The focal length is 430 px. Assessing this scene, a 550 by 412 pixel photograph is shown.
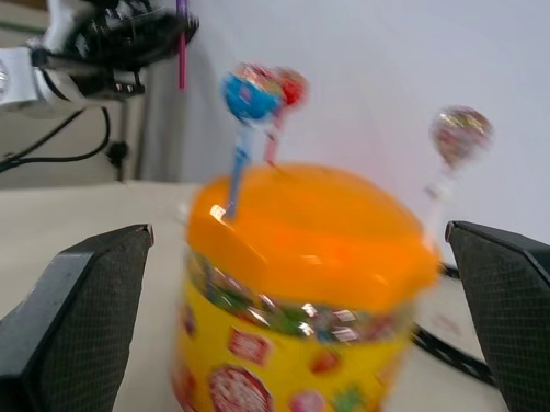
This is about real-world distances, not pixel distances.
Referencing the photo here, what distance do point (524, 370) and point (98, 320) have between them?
0.07 metres

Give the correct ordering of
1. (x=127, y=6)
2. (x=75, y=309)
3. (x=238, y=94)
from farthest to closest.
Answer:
(x=127, y=6) > (x=238, y=94) > (x=75, y=309)

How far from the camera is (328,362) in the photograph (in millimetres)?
193

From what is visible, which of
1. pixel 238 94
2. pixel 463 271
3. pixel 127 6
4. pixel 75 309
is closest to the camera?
pixel 75 309

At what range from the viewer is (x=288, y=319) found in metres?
0.19

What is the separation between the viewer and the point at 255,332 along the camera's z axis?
0.19 meters

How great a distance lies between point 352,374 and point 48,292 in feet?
0.53

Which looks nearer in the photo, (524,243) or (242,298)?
(524,243)

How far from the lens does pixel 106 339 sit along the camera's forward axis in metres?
0.07

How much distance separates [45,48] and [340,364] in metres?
0.31

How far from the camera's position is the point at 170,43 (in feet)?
0.99

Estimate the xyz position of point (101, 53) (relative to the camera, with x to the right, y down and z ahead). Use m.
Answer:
(-0.126, -0.111, 0.315)

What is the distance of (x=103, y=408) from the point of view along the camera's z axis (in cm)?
7.3

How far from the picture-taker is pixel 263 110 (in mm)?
183

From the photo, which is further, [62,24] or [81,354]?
[62,24]

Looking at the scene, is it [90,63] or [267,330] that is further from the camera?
[90,63]

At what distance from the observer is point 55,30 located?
316mm

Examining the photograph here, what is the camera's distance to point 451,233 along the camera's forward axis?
102mm

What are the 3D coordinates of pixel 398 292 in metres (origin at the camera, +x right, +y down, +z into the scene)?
(0.053, 0.037, 0.187)

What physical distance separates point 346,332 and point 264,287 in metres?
0.04

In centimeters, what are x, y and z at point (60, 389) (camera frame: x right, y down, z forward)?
(-3.0, 2.6, 6.1)

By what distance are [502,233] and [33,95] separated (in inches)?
14.84

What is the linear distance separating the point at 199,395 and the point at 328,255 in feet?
0.33
